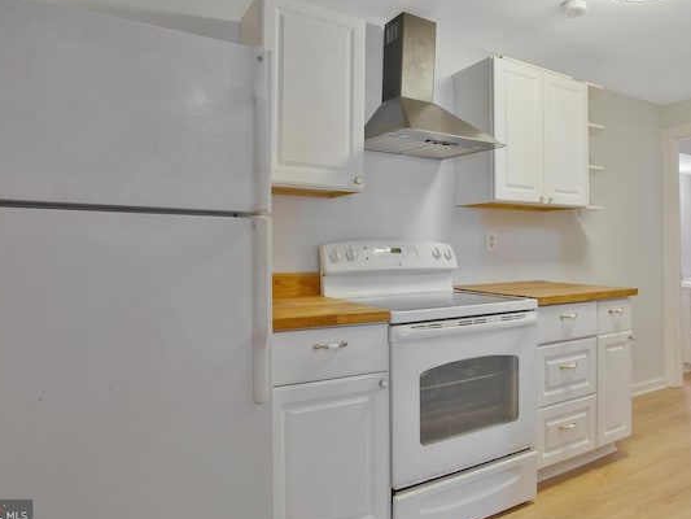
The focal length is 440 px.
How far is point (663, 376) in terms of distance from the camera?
3.54 meters

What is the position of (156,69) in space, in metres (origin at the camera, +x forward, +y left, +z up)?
(1.11, 0.47, 0.47)

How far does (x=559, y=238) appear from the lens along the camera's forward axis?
118 inches

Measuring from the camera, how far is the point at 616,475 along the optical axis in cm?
219

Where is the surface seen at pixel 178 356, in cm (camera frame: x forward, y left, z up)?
(115, 43, -25)

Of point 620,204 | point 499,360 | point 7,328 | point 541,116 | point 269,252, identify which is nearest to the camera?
point 7,328

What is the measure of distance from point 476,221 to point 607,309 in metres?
0.84

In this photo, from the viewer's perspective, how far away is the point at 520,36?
2485 millimetres

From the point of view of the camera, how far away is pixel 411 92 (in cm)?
205

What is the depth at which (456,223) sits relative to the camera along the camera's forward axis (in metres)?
2.54

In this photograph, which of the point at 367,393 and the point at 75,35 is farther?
the point at 367,393

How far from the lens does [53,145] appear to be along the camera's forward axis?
40.2 inches

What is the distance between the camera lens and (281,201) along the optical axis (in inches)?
80.9

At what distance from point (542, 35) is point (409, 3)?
34.5 inches

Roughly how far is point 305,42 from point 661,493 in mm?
2548

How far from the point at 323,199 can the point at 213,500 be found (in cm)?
135

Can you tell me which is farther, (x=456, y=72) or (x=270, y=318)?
(x=456, y=72)

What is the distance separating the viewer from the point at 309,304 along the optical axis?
178cm

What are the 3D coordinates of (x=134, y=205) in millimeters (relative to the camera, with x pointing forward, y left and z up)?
(1095, 516, 132)

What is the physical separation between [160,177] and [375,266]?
1.21 metres

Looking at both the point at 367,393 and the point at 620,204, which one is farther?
the point at 620,204

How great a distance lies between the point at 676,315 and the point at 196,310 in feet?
12.7

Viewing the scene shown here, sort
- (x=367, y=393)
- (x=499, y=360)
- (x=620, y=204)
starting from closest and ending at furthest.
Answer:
(x=367, y=393)
(x=499, y=360)
(x=620, y=204)
